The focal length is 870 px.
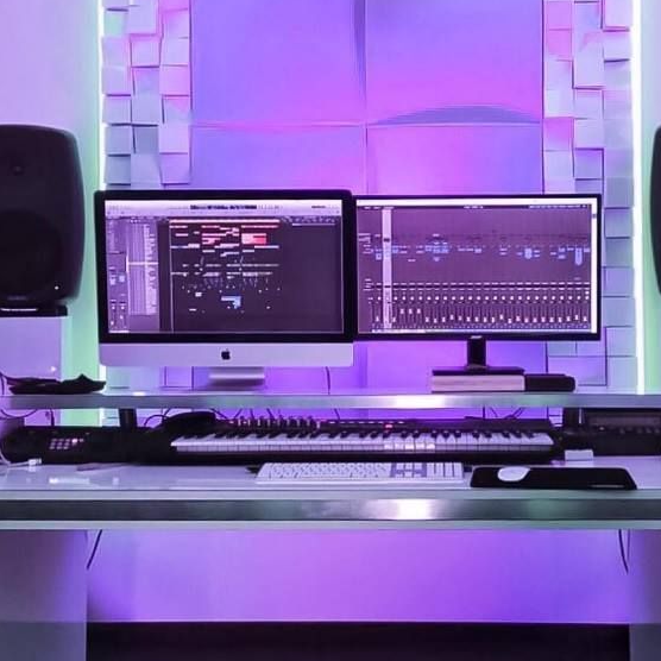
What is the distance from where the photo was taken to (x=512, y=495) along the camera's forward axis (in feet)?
4.51

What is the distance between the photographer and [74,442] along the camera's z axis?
174 cm

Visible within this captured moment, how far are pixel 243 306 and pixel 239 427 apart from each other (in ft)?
0.92

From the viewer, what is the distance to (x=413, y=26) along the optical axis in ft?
9.02

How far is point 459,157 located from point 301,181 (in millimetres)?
508

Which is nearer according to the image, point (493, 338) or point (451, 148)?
point (493, 338)

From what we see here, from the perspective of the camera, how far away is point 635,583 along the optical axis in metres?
1.83

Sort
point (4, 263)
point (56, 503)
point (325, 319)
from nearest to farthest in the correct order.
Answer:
point (56, 503)
point (325, 319)
point (4, 263)

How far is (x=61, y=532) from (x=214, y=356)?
0.51 meters

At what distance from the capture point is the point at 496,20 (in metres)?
2.73

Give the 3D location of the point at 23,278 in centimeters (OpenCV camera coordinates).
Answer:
(-84, -14, 240)

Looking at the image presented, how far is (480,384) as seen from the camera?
1821 millimetres

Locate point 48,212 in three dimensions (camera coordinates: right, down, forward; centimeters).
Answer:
(-77, -32, 238)

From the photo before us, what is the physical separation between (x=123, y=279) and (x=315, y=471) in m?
0.71

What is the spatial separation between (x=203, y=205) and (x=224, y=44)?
42.0 inches

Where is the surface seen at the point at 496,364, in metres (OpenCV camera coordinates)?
(0.52, 0.11, 2.73)

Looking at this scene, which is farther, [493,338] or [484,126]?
[484,126]

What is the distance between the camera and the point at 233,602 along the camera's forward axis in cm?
278

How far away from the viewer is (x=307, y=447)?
5.39 ft

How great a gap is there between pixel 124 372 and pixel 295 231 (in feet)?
3.61

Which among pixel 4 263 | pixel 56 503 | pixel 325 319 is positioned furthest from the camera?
pixel 4 263

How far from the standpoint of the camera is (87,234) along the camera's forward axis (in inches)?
112
